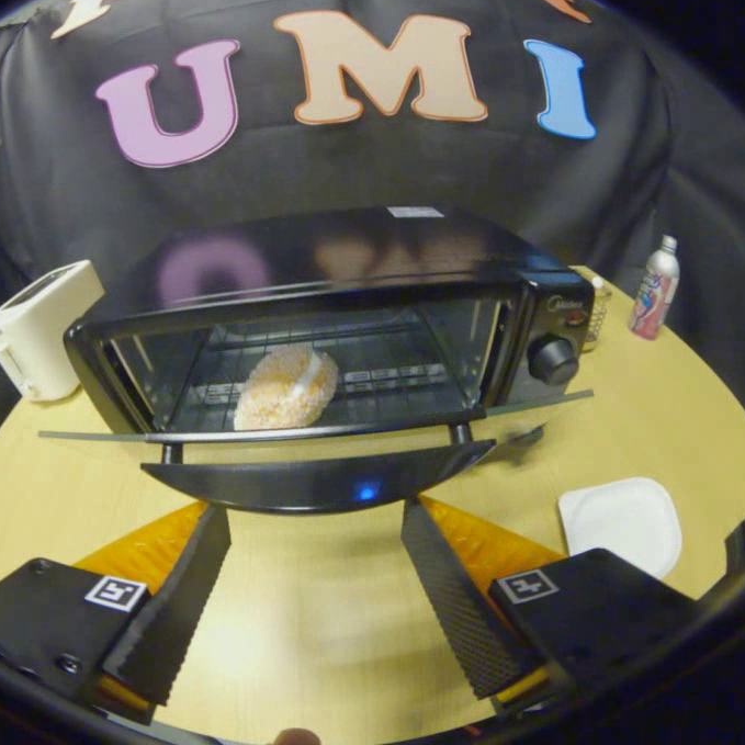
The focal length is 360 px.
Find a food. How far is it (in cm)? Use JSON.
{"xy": [285, 387], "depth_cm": 21.9}
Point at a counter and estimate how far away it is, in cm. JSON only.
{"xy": [313, 613], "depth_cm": 19.3}
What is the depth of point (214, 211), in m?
0.586
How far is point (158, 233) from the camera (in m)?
0.610
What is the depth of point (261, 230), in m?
0.292
